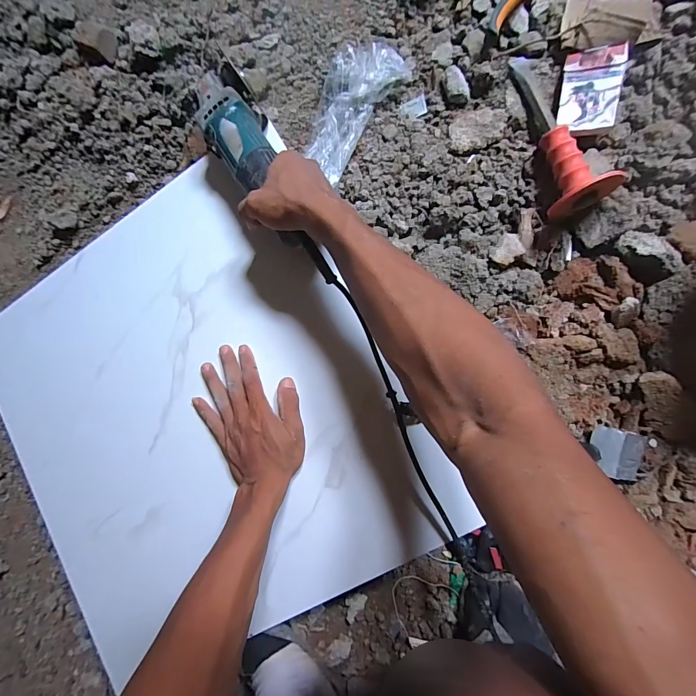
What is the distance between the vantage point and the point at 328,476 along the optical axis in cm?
45.2

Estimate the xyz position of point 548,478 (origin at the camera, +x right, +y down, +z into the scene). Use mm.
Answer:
(108, 70, 193)

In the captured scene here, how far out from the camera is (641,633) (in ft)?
0.475

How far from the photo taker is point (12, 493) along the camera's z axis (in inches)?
23.18

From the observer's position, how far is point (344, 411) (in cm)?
45.4

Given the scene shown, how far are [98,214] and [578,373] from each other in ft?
2.347

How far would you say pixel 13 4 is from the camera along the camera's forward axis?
55.7 cm

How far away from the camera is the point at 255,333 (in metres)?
0.484

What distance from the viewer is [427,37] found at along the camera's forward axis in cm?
47.9

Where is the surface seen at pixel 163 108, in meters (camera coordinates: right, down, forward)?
(-0.264, -0.342, 0.512)

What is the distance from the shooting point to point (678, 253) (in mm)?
433

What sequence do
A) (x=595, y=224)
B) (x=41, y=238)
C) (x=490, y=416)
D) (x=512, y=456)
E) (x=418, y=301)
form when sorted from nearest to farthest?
(x=512, y=456) → (x=490, y=416) → (x=418, y=301) → (x=595, y=224) → (x=41, y=238)

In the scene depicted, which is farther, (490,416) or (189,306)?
(189,306)

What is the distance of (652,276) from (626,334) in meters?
0.075

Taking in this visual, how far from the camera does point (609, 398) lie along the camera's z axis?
18.14 inches

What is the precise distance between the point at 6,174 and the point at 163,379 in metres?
0.442

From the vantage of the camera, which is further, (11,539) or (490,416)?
(11,539)

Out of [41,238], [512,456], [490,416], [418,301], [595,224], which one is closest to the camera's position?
[512,456]

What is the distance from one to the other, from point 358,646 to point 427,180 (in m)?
0.657

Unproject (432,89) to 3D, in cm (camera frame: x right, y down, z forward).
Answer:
(11.3, -34.5, 47.8)

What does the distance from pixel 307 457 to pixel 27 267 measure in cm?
54.8

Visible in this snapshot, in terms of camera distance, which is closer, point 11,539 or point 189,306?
point 189,306

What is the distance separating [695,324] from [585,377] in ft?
0.565
